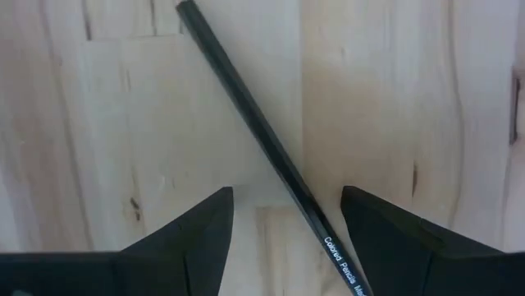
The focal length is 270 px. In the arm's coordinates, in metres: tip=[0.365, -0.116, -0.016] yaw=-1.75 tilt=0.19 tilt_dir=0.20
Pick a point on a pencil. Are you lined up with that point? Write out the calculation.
Pencil: at (267, 152)
Going straight down, the gripper lands at: (289, 194)
Error right in the image ≈ -0.009 m
Error up in the image ≈ 0.018 m
Image right, in the arm's axes = (cos(yaw), sin(yaw)) = (cos(-1.75), sin(-1.75)) = (-0.178, -0.984)
Image up, in the arm's axes = (-sin(yaw), cos(yaw)) = (0.984, -0.178)
Move = error right * image right + error up * image up = -0.009 * (-0.178, -0.984) + 0.018 * (0.984, -0.178) = (0.019, 0.006) m
New position = tip + move = (0.365, -0.116) + (0.019, 0.006) = (0.384, -0.110) m
Distance to move = sqrt(0.019^2 + 0.006^2) = 0.01992 m
Lined up (within 0.02 m)? 0.01992 < 0.02, so yes
